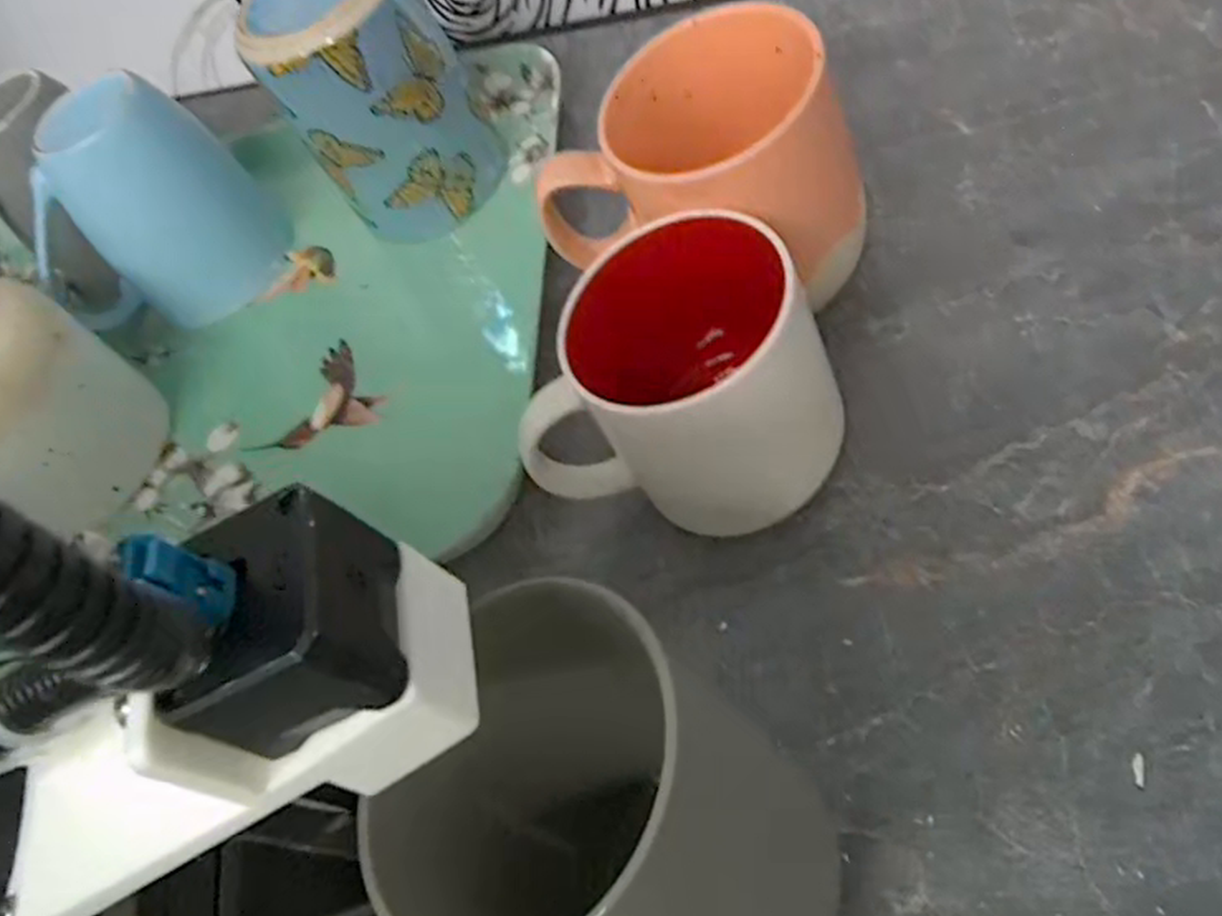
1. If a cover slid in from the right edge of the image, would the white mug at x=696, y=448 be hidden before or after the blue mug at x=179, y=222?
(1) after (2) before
(2) before
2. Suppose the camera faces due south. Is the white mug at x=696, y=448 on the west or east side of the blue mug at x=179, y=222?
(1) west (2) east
(1) west
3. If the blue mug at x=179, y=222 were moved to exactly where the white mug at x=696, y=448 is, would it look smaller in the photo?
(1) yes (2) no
(2) no
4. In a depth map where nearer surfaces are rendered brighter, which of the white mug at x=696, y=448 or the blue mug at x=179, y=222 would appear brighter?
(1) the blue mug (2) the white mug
(2) the white mug
